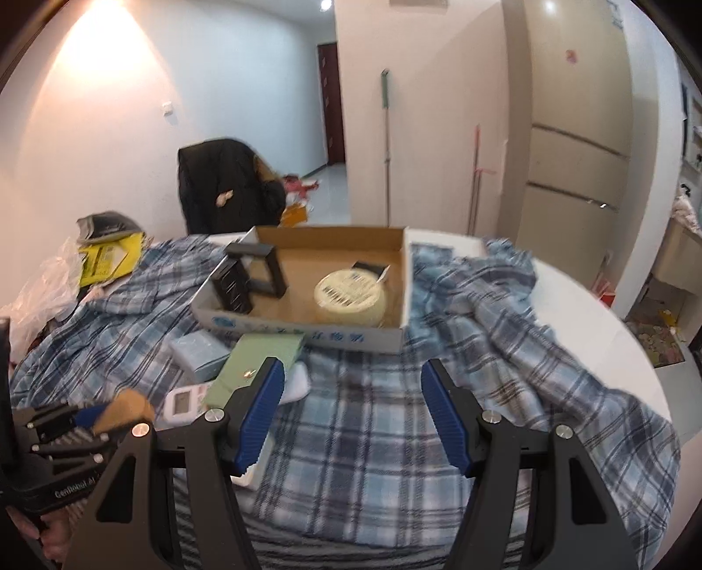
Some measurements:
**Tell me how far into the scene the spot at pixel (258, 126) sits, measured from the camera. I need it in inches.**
93.0 in

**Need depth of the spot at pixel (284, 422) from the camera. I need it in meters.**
0.205 m

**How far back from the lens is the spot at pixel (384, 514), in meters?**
0.140 m

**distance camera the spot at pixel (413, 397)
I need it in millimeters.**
209 mm

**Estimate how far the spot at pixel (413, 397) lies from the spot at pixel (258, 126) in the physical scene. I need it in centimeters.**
302.5 cm

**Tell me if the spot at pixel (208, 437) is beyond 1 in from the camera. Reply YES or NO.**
YES

